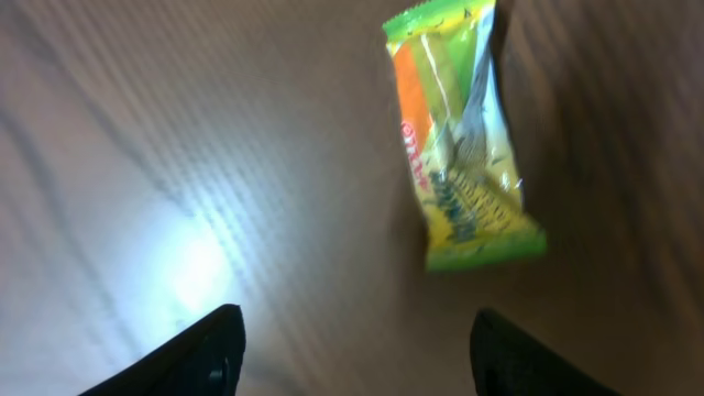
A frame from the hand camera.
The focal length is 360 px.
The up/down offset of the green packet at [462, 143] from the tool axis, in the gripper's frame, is 23 mm up.
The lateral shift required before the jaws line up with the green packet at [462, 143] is 50 mm to the right.
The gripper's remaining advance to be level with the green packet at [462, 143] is 87 mm.
